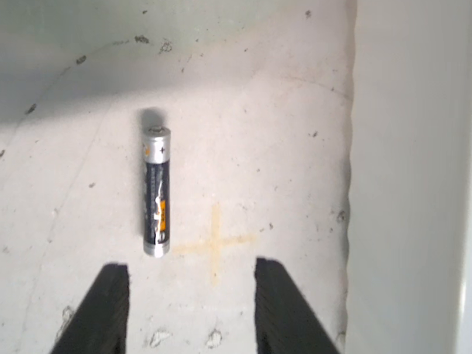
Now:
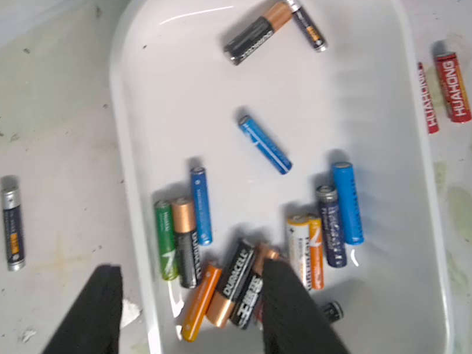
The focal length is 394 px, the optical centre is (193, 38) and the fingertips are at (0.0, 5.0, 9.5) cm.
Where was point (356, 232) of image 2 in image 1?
out of view
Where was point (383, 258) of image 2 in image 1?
out of view
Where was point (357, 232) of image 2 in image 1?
out of view
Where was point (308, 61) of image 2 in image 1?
out of view
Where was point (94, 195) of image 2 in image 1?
[273, 151]
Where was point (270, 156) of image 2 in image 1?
out of view
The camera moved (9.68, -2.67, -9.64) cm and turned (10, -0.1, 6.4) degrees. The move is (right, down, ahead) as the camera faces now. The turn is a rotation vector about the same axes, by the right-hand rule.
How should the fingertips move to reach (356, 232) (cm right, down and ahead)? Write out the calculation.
In image 1: out of view, so can't triangulate
Depth ≈ 25.6 cm
Right of the camera ≈ 10.6 cm
Down from the camera ≈ 11.8 cm
Offset = (right, down, depth) − fingertips = (10.6, 11.8, 25.6) − (0.0, 5.0, 9.5) = (10.6, 6.8, 16.1) cm
Would closing now pinch that exact spot? no
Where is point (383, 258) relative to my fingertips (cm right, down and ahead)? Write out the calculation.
In image 1: out of view, so can't triangulate
Depth ≈ 24.9 cm
Right of the camera ≈ 12.1 cm
Down from the camera ≈ 13.0 cm
Offset = (right, down, depth) − fingertips = (12.1, 13.0, 24.9) − (0.0, 5.0, 9.5) = (12.1, 8.0, 15.4) cm
Would closing now pinch that exact spot? no
